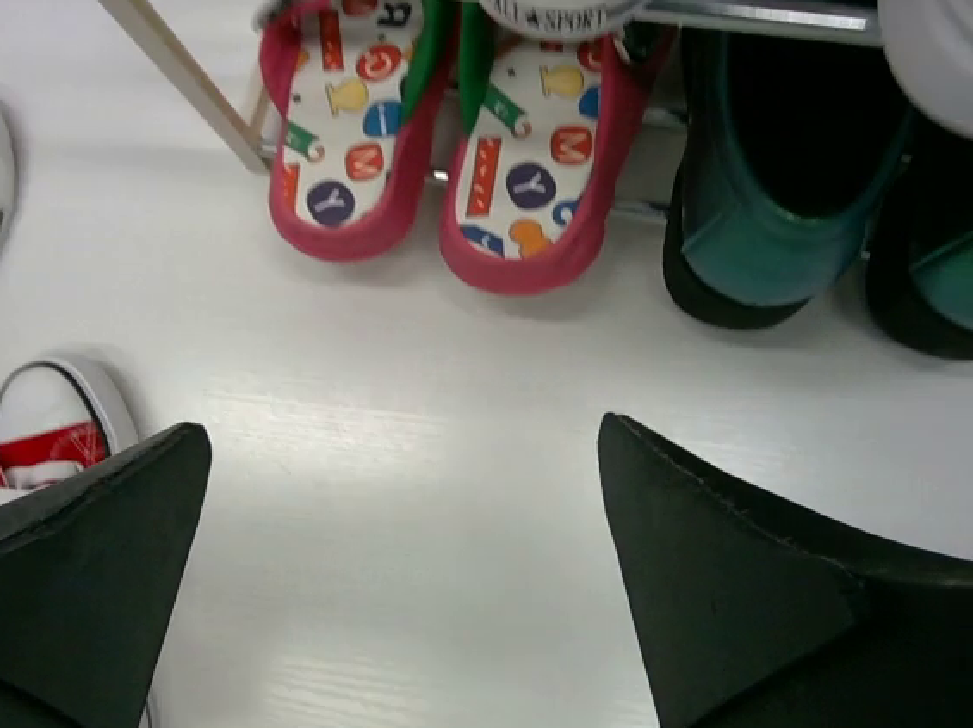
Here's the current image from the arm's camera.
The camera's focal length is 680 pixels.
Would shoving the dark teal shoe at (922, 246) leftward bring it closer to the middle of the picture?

Yes

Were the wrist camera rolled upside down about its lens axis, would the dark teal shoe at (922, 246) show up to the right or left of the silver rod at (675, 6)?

Left

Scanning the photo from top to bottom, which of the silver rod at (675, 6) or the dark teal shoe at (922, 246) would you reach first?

The silver rod

